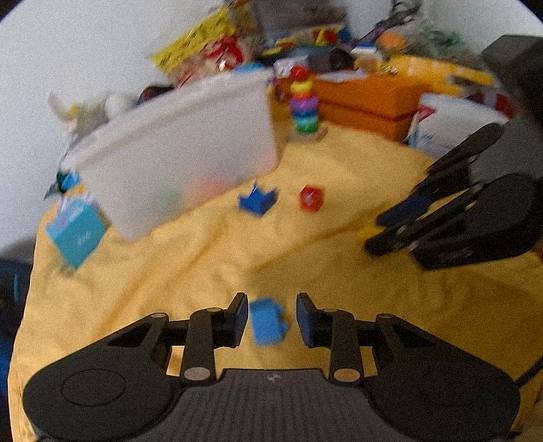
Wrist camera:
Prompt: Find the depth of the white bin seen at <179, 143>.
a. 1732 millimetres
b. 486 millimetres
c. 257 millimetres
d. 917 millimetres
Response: c. 257 millimetres

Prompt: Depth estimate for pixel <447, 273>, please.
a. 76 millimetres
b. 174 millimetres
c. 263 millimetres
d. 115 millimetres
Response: b. 174 millimetres

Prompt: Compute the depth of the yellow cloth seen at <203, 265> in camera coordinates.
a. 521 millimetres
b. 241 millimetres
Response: b. 241 millimetres

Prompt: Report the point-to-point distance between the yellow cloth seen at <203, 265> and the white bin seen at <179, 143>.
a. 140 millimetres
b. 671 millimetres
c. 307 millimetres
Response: a. 140 millimetres

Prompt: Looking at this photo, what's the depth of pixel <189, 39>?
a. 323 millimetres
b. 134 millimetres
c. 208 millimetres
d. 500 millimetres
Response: d. 500 millimetres

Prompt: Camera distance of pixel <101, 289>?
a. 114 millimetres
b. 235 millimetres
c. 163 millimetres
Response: b. 235 millimetres

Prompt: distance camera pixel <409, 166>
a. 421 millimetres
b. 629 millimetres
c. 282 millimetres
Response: c. 282 millimetres

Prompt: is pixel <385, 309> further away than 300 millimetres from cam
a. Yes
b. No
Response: b. No

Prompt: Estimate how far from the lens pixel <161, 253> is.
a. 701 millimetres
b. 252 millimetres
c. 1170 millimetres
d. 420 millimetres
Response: b. 252 millimetres

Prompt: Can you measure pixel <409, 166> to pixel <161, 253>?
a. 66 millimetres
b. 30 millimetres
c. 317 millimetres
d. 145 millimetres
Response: c. 317 millimetres

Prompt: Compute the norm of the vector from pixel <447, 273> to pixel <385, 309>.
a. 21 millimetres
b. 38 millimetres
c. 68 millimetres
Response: c. 68 millimetres

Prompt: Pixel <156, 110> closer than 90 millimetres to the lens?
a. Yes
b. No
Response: b. No

